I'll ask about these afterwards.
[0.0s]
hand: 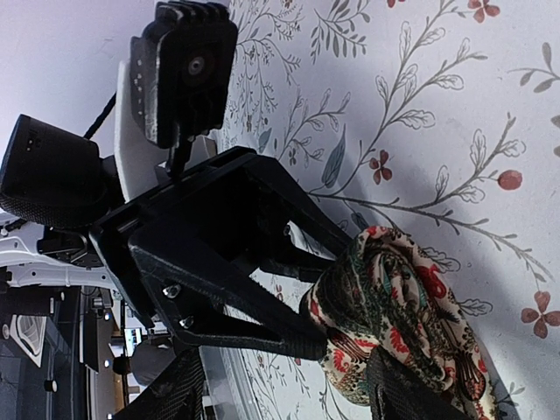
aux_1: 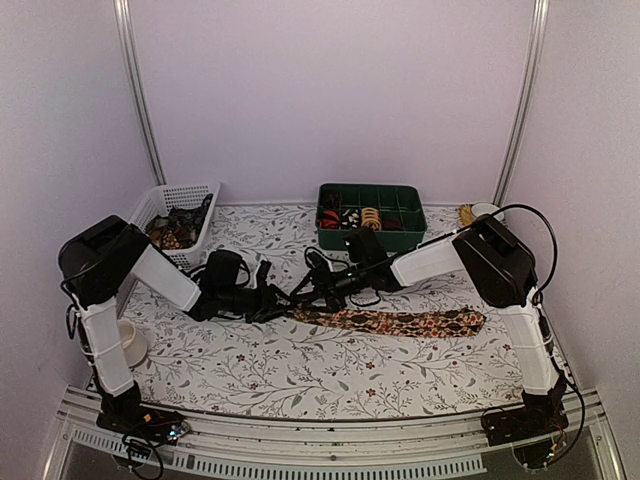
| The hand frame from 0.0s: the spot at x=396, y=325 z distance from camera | 0.079 m. |
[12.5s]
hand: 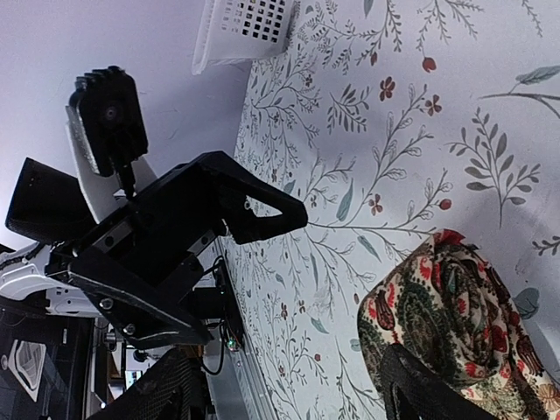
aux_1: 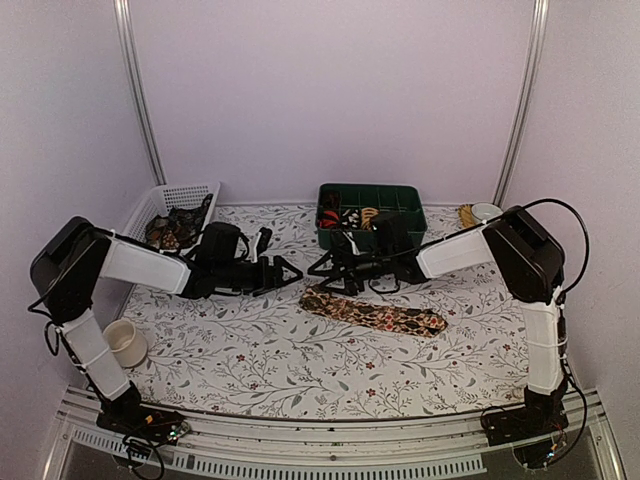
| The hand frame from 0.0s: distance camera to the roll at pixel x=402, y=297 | 0.084 m. |
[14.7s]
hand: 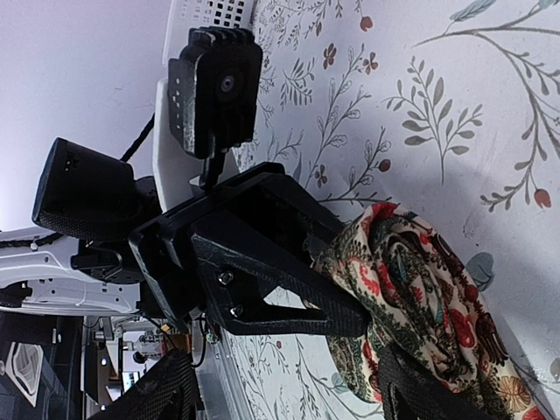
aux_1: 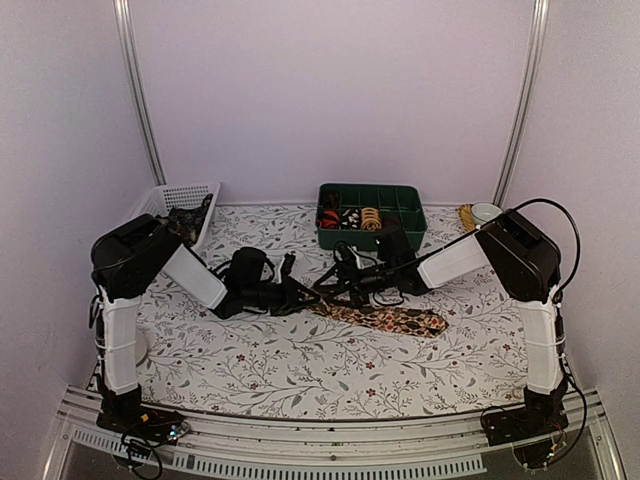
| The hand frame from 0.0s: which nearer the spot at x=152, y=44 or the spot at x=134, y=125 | The spot at x=152, y=44. |
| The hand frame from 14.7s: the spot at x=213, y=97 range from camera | 0.109 m. |
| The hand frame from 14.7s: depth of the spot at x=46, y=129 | 0.482 m. |
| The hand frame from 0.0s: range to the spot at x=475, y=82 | 0.074 m. |
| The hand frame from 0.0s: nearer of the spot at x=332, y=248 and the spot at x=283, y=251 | The spot at x=332, y=248. |
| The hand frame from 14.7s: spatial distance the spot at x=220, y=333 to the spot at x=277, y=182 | 0.398 m. |
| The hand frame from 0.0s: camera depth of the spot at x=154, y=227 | 0.108 m. |
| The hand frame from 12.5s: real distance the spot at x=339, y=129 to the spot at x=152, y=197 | 0.154 m. |
